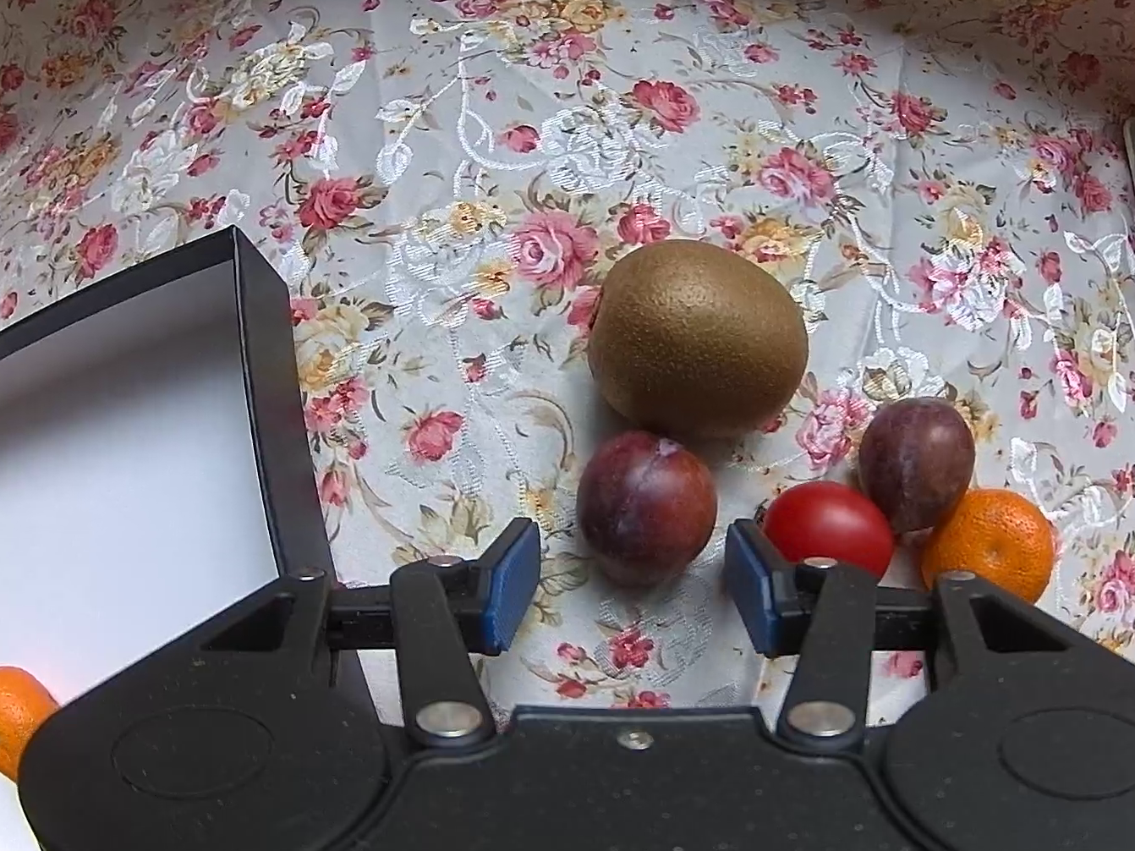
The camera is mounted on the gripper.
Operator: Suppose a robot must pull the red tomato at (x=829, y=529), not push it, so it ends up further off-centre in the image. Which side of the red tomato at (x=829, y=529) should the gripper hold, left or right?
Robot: Right
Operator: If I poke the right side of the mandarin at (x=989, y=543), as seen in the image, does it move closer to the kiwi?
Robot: Yes
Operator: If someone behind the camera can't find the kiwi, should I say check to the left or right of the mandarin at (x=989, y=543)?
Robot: Left
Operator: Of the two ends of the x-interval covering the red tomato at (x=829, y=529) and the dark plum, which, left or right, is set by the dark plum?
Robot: Left
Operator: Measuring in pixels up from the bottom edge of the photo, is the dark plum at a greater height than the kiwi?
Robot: No
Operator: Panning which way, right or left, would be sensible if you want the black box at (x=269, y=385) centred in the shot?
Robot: Left
